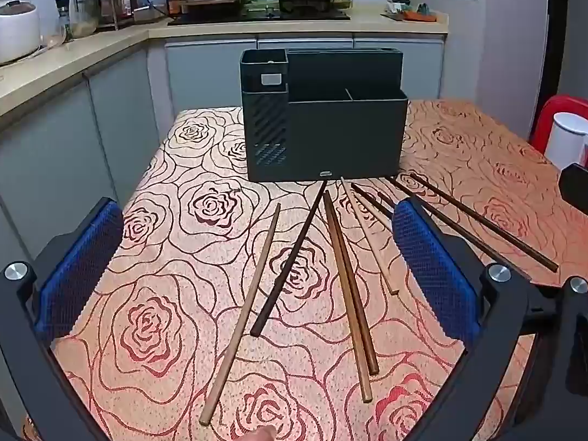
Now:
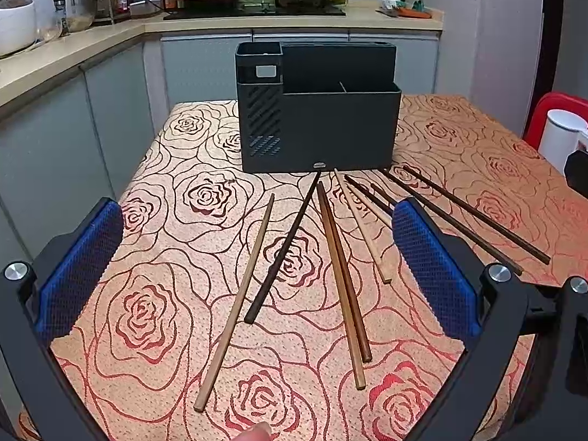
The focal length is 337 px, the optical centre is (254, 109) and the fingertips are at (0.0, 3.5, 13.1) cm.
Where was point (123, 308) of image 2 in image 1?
[128, 320]
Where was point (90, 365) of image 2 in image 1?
[95, 378]
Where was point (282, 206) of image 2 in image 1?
[288, 216]
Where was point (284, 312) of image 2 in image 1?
[290, 324]
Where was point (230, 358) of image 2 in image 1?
[235, 371]
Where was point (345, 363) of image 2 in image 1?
[352, 377]
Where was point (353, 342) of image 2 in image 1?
[359, 355]
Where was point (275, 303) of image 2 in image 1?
[282, 315]
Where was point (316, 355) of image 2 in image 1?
[323, 368]
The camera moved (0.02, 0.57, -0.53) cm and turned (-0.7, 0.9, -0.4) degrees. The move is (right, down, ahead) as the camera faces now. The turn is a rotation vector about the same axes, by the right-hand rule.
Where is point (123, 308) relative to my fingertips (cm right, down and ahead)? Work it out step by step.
Same point in image 1: (128, 320)
Lens distortion: too large to triangulate
Estimated depth: about 24.2 cm
Right of the camera: about -11.6 cm
Down from the camera: about 17.5 cm
From the fingertips = (right, down, depth) - fingertips = (-11.6, 17.5, 24.2) - (0.0, 3.5, 13.1) = (-11.6, 14.0, 11.1) cm
If I closed now, would that point be between the fingertips? no
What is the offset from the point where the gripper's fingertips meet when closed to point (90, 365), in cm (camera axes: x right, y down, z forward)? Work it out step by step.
Same point in image 1: (95, 378)
Lens distortion: too large to triangulate
Estimated depth: about 18.2 cm
Right of the camera: about -12.9 cm
Down from the camera: about 20.1 cm
From the fingertips = (right, down, depth) - fingertips = (-12.9, 20.1, 18.2) - (0.0, 3.5, 13.1) = (-12.9, 16.6, 5.1) cm
If I closed now, would that point be between the fingertips? no
